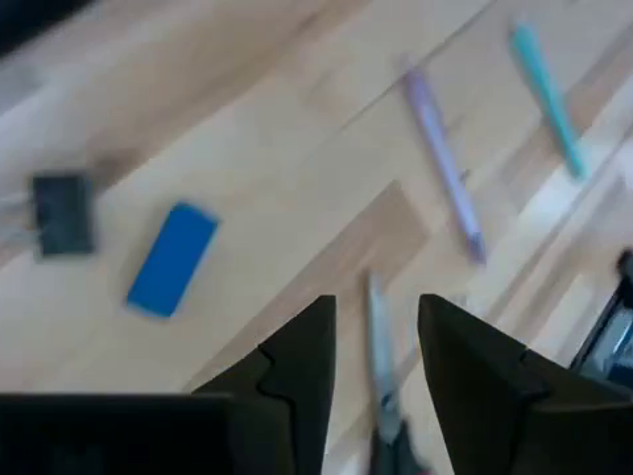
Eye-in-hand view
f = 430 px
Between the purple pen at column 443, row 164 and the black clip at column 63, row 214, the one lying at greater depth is the purple pen.
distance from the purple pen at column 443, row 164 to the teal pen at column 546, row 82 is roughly 0.127 m
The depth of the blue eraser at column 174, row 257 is 0.196 m.
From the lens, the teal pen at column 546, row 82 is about 0.318 m away.
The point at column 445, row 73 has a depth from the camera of 0.272 m.
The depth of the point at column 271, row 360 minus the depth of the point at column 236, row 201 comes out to -0.142 m.
